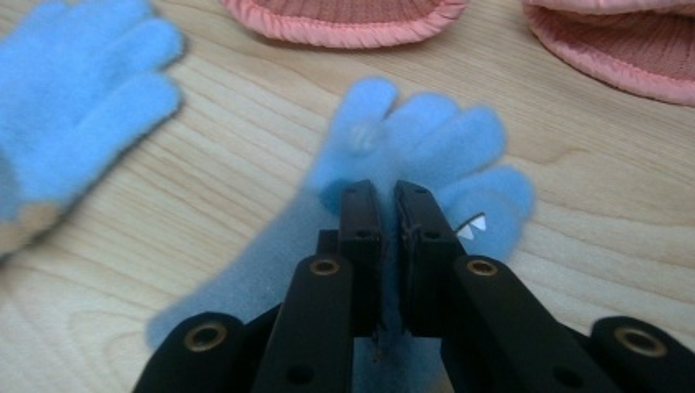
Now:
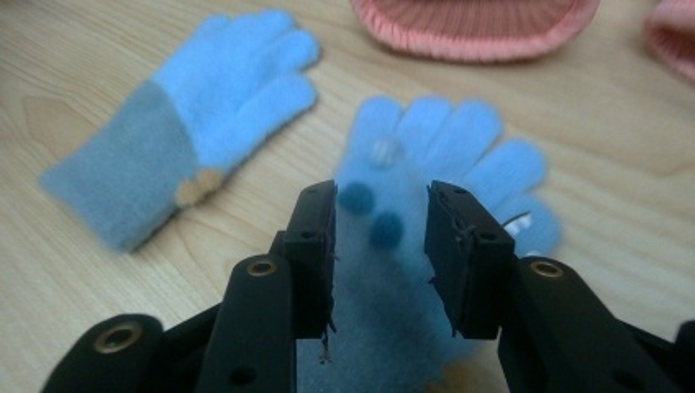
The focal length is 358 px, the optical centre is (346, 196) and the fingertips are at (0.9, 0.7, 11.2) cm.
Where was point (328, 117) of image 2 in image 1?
[196, 122]
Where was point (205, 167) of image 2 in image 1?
[32, 201]
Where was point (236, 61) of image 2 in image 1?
[75, 60]
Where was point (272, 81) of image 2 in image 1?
[124, 84]
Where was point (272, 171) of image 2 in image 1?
[130, 194]
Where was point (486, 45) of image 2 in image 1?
[367, 30]
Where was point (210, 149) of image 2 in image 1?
[40, 176]
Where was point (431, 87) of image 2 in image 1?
[315, 79]
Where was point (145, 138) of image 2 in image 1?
out of view
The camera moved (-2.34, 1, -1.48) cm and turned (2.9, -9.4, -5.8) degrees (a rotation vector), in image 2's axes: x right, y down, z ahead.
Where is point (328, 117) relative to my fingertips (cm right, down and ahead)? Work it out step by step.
In image 1: (196, 122)
Lens distortion: small
Without the rotation = (196, 122) rotated by (-2.9, 9.4, 5.8) degrees = (269, 133)
Shift in x = 269 - 328 = -59 px
Pixels from centre = 269 - 346 = -77 px
Depth = (focal length * move right - pixels from centre * move ahead) / shift = (358 * (-2.34) - (-77) * (-1.48)) / (-59) = (-837.72 - 113.96) / (-59) = -951.68 / (-59) = 16.1 cm
Right of the camera = (x - centre x) * depth / focal length = (328 - 346) * 16.1 / 358 = -0.8 cm
Down from the camera = (y - centre y) * depth / focal length = (117 - 196) * 16.1 / 358 = -3.6 cm
Offset = (right, down, depth) - fingertips = (-0.8, -3.6, 16.1) - (0.9, 0.7, 11.2) = (-1.7, -4.3, 4.9) cm
If I closed now, would that point be between the fingertips? no
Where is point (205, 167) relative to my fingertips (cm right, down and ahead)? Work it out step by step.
In image 1: (32, 201)
Lens distortion: small
Without the rotation = (32, 201) rotated by (-2.9, 9.4, 5.8) degrees = (124, 192)
Shift in x = 124 - 205 = -81 px
Pixels from centre = 124 - 346 = -222 px
Depth = (focal length * move right - pixels from centre * move ahead) / shift = (358 * (-2.34) - (-222) * (-1.48)) / (-81) = (-837.72 - 328.56) / (-81) = -1166.28 / (-81) = 14.4 cm
Right of the camera = (x - centre x) * depth / focal length = (205 - 346) * 14.4 / 358 = -5.7 cm
Down from the camera = (y - centre y) * depth / focal length = (167 - 196) * 14.4 / 358 = -1.2 cm
Offset = (right, down, depth) - fingertips = (-5.7, -1.2, 14.4) - (0.9, 0.7, 11.2) = (-6.6, -1.9, 3.2) cm
If I closed now, would that point be between the fingertips? no
